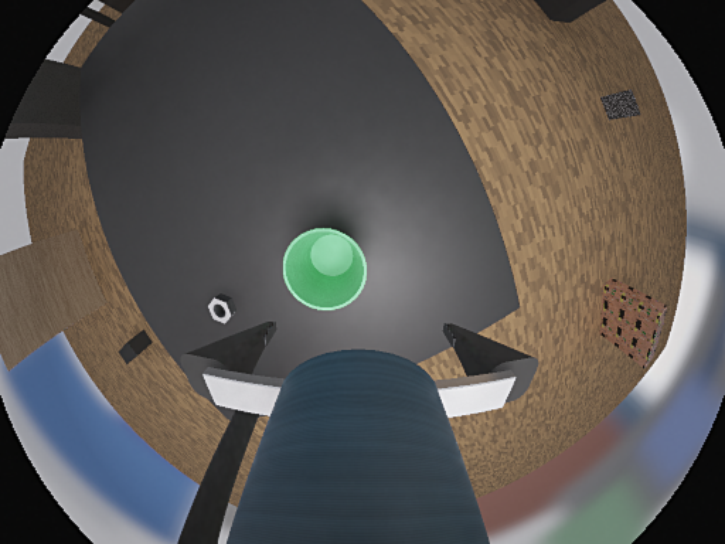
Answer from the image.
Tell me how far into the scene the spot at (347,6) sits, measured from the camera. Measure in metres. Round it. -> It's roughly 0.20 metres from the lens.
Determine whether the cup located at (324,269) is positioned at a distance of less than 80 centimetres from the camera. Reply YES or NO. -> YES
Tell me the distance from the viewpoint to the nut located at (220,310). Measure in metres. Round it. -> 0.34 metres, roughly.
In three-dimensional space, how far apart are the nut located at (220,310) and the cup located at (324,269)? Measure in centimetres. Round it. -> Roughly 19 centimetres in a straight line.
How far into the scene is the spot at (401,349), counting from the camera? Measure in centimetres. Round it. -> Depth: 36 centimetres.
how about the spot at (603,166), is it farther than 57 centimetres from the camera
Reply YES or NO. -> YES
